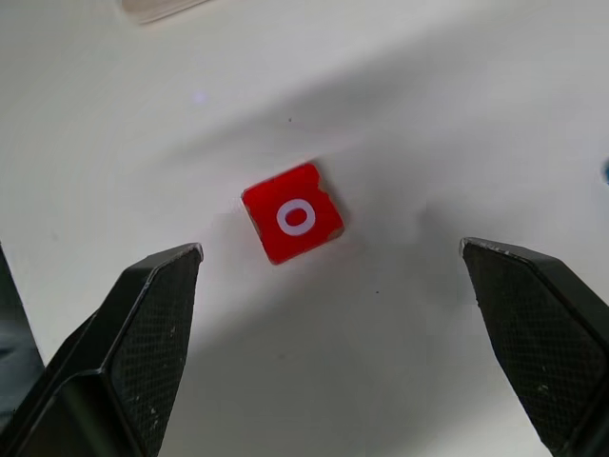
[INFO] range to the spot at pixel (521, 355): 3 in
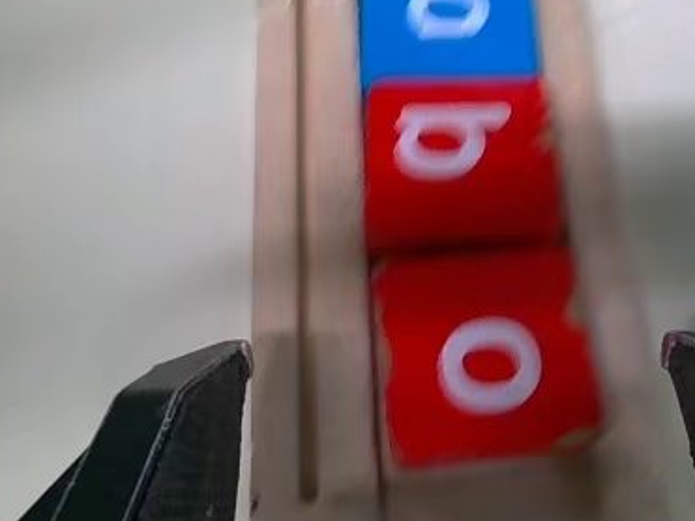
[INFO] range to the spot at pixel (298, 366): 5 in
